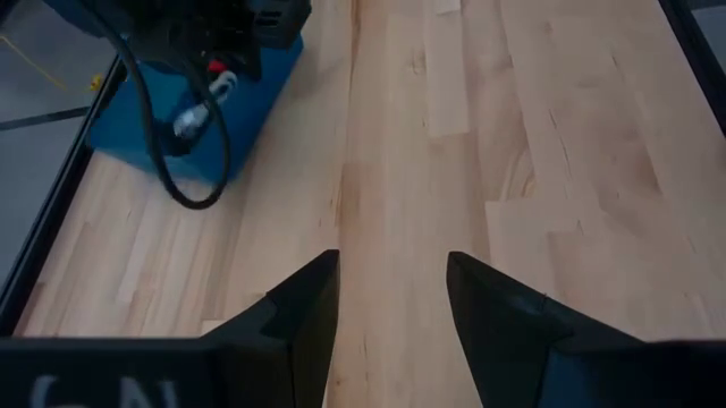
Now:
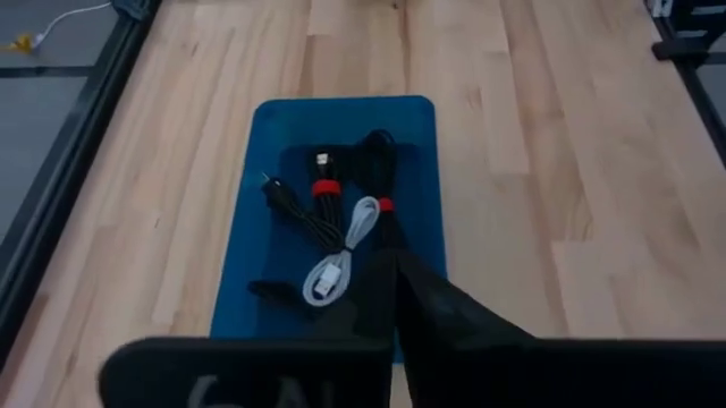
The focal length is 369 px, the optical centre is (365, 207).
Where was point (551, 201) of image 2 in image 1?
[490, 158]
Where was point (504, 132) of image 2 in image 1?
[446, 92]
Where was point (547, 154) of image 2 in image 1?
[490, 110]
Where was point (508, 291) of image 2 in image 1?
[434, 257]
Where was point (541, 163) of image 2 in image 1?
[483, 120]
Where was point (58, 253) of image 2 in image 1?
[54, 247]
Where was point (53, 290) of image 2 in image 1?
[48, 278]
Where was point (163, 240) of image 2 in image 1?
[131, 230]
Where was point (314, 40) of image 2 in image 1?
hidden
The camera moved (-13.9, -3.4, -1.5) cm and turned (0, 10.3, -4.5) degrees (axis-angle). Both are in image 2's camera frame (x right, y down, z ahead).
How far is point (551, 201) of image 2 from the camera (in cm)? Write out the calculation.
Same point in image 1: (490, 158)
Lens distortion: small
Without the rotation = (490, 158) rotated by (0, -10.3, 4.5) degrees = (423, 167)
Parallax in x = 423 - 551 = -128 px
Pixels from centre = 423 - 365 = 58 px
Depth = (focal length * move right - pixels from centre * move ahead) / parallax = (369 * (-13.9) - 58 * (-1.5)) / (-128) = (-5129.1 - (-87)) / (-128) = -5042.1 / (-128) = 39.4 cm
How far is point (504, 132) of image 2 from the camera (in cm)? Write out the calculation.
Same point in image 1: (446, 92)
Lens distortion: small
Without the rotation = (446, 92) rotated by (0, -10.3, 4.5) degrees = (387, 99)
Parallax in x = 387 - 504 = -117 px
Pixels from centre = 387 - 365 = 22 px
Depth = (focal length * move right - pixels from centre * move ahead) / parallax = (369 * (-13.9) - 22 * (-1.5)) / (-117) = (-5129.1 - (-33)) / (-117) = -5096.1 / (-117) = 43.6 cm
